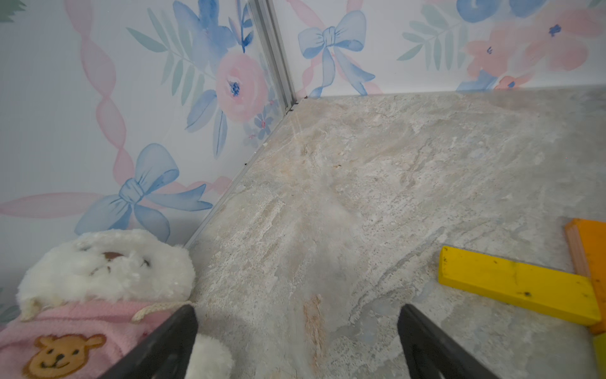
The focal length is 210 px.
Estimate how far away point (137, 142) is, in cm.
28.8
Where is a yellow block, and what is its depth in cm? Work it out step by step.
Position in the image: (512, 283)
Endpoints: (516, 305), (526, 264)
Apparent size = sqrt((526 - 516)^2 + (305 - 264)^2) = 42 px
Physical size: about 3.2 cm
Distance from the camera = focal length * physical size / apparent size = 210 * 3.2 / 42 = 16.0 cm
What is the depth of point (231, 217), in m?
0.32
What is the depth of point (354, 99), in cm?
43.4
